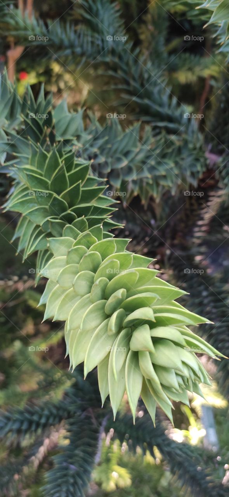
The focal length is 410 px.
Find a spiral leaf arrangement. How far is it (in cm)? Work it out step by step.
Pixel: (104, 287)
Endpoints: (19, 143), (171, 418)
Apparent size = √((171 - 19)² + (418 - 143)²) = 314 px
Actual size ≈ 20.0 cm
Depth = focal length × actual size / apparent size = 410 × 20.0 / 314 = 26.1 cm
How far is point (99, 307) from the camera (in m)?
0.261
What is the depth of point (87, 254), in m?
0.259
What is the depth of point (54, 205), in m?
0.318
